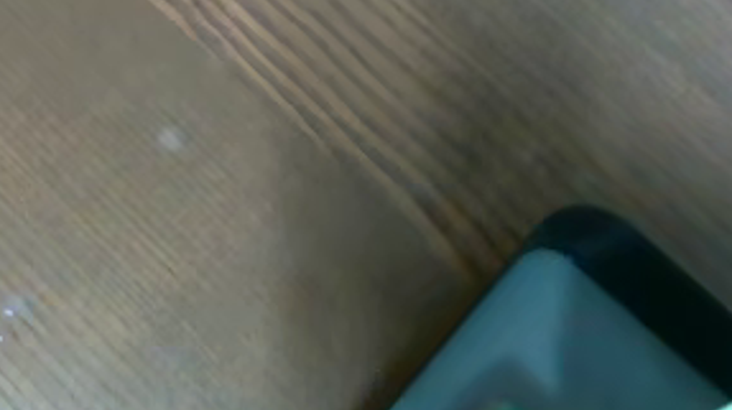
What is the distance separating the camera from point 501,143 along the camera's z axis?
37.0cm

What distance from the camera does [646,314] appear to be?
0.351 metres

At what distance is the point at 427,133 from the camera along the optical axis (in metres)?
0.364

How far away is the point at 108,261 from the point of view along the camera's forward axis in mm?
319

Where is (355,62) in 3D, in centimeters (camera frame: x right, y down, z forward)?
(-0.6, -6.2, 36.6)

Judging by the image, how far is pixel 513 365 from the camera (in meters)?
0.337

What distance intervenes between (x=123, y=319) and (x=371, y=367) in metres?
0.099

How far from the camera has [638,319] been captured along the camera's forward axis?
353 millimetres

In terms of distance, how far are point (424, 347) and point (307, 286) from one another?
0.174 feet

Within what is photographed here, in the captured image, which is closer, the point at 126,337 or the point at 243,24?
the point at 126,337

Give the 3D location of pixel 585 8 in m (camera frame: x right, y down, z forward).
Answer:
(0.098, -0.089, 0.398)

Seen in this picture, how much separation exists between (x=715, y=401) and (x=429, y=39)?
0.190 meters

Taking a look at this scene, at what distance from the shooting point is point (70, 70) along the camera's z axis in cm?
33.8

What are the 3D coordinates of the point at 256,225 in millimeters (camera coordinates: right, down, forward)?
(-45, 8, 336)

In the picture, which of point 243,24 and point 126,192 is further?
point 243,24

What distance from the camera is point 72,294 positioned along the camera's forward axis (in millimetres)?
312

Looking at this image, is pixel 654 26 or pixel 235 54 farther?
pixel 654 26

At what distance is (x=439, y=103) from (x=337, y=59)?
0.157 ft

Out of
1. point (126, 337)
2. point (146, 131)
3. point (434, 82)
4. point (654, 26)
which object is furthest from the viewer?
point (654, 26)

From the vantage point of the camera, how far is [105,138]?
0.332 meters

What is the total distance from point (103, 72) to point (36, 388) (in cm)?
13.3

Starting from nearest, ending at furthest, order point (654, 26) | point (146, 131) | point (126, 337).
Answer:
point (126, 337) < point (146, 131) < point (654, 26)

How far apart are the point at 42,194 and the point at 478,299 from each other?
179 millimetres
